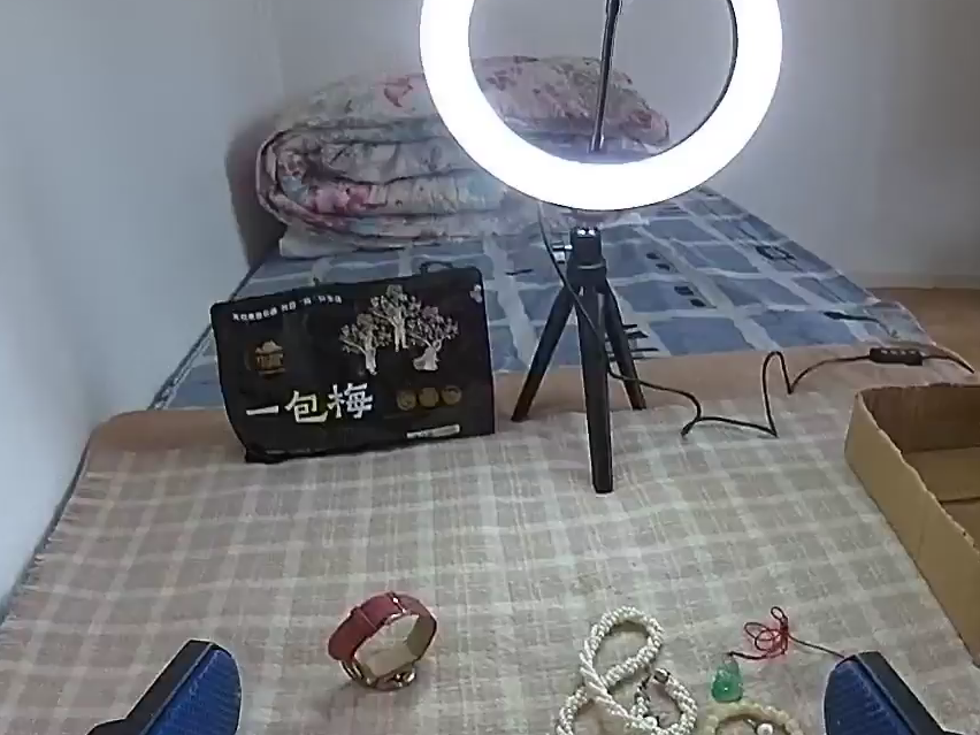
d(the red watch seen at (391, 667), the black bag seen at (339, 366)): 284 millimeters
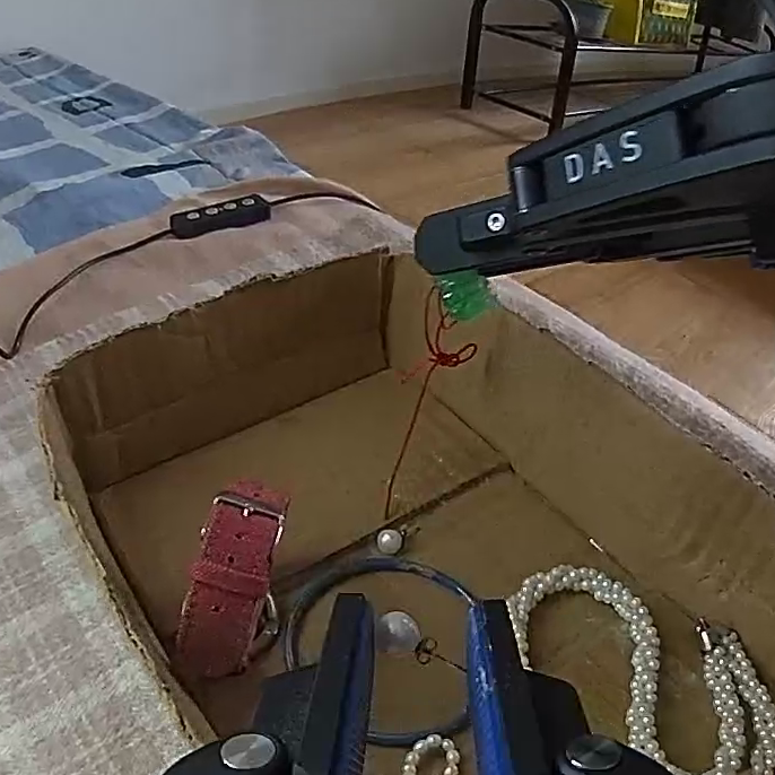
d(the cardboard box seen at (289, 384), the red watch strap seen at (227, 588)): 139 millimeters
